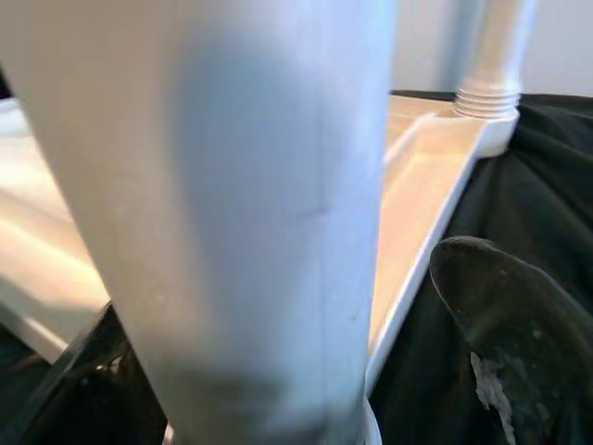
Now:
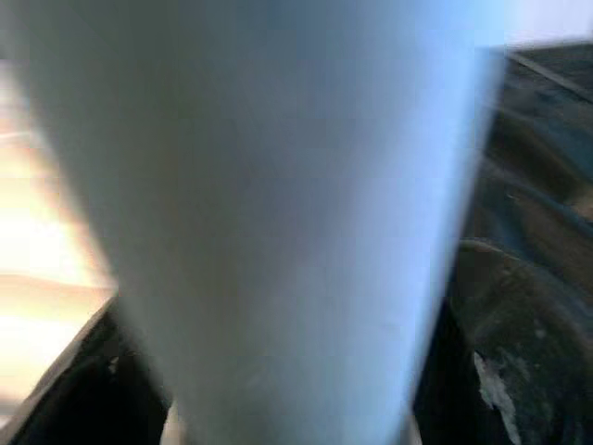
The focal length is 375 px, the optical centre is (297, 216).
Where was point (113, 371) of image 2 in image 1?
on the gripper
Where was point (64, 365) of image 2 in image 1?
on the gripper
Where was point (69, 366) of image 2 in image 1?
on the gripper
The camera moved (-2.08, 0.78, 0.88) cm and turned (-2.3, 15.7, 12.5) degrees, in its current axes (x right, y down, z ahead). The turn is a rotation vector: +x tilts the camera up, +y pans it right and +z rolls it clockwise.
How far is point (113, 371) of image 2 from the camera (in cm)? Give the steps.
In image 1: it moves with the camera, so can't triangulate
Estimated depth ~ 6.3 cm
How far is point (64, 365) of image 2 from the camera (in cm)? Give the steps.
In image 1: it moves with the camera, so can't triangulate
Estimated depth ~ 6.3 cm
